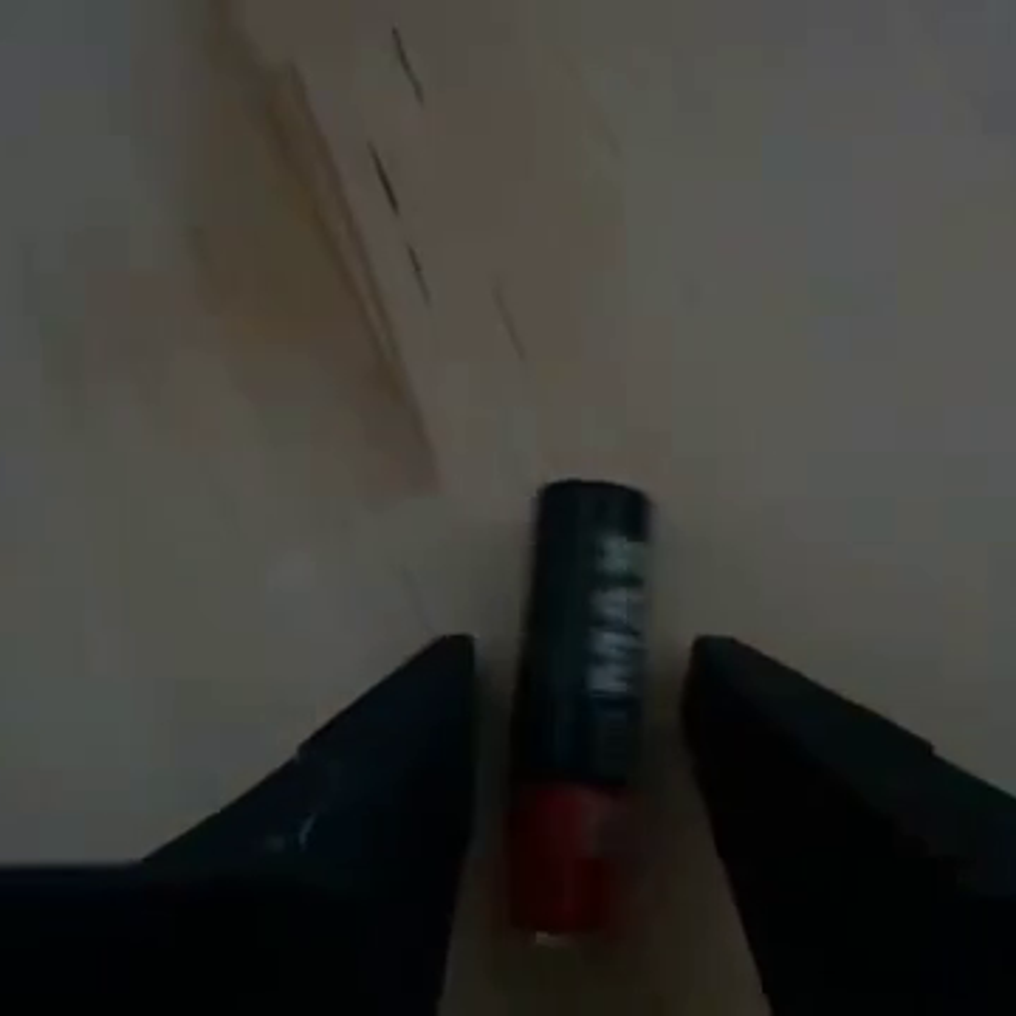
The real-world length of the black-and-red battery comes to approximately 4.9 cm.
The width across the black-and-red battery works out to 1.4 cm.
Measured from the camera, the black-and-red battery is 9.8 cm away.
